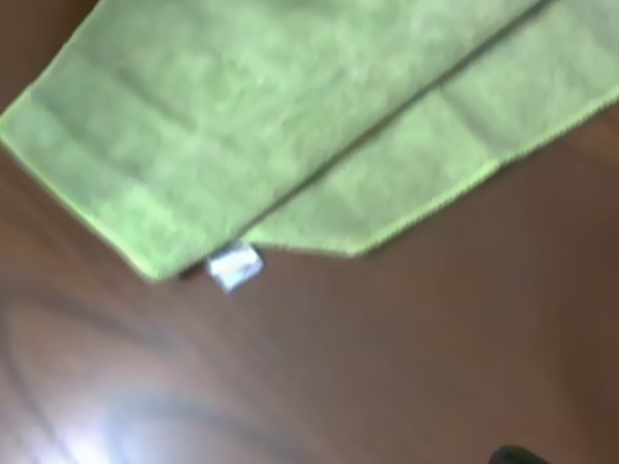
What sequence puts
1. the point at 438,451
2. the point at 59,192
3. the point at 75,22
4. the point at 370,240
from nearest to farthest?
the point at 438,451
the point at 370,240
the point at 59,192
the point at 75,22

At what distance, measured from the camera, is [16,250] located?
0.325m

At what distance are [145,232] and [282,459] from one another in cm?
12.5

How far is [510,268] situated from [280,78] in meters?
0.143

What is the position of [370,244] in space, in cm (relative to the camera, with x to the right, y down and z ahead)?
(2.7, 0.6, 29.8)

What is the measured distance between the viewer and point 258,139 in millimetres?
318

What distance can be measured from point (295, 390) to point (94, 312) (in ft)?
0.361

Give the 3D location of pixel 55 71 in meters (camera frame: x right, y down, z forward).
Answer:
(-0.145, -0.093, 0.350)

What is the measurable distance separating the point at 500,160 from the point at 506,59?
0.050m

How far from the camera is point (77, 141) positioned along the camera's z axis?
0.336 meters

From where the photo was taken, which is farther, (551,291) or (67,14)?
(67,14)

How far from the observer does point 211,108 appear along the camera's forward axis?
0.329 meters

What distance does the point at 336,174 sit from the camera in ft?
1.020

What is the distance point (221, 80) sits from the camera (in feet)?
1.093

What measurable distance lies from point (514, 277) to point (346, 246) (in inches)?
2.86

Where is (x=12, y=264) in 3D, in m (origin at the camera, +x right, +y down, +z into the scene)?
(-0.161, 0.017, 0.324)

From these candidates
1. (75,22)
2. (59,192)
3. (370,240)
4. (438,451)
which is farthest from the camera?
(75,22)

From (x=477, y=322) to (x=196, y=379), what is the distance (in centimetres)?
12.9

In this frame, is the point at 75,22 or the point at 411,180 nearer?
the point at 411,180

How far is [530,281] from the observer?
286mm

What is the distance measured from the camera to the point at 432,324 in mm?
286

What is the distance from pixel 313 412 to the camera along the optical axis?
0.283 meters

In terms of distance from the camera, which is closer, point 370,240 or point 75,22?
point 370,240
